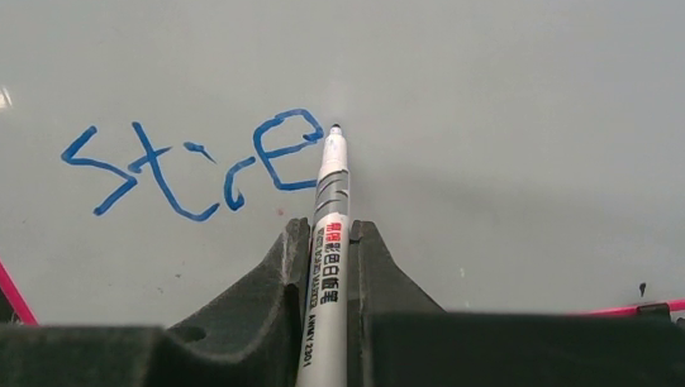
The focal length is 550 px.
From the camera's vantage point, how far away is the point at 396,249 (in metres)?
0.229

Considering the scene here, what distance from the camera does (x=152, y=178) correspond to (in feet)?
0.698

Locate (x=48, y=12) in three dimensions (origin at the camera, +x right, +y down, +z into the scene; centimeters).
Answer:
(-9.6, -6.0, 18.0)

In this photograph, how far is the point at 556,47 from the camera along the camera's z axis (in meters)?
0.184

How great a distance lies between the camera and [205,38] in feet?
0.603

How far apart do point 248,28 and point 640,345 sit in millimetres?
170

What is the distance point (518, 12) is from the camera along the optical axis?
177 mm

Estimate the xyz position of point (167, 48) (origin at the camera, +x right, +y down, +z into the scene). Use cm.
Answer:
(-5.9, -4.9, 18.6)

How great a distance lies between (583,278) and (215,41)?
0.589 ft

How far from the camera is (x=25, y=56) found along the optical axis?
0.616ft

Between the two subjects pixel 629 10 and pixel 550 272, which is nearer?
pixel 629 10

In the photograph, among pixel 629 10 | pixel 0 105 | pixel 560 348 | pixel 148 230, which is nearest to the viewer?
pixel 560 348

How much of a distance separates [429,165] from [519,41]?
0.056 meters

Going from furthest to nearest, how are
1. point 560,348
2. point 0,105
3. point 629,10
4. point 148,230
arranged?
point 148,230, point 0,105, point 629,10, point 560,348

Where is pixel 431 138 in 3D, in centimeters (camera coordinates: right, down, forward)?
(3.3, -2.1, 20.2)

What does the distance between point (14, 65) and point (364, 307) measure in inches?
6.59

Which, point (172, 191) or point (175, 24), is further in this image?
point (172, 191)

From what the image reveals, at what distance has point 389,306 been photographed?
85 millimetres

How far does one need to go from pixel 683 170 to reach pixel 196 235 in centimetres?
19.5

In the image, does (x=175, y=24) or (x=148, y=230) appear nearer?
(x=175, y=24)

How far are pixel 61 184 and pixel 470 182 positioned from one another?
0.518ft

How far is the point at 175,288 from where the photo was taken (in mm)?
241

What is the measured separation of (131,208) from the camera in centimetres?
22.0
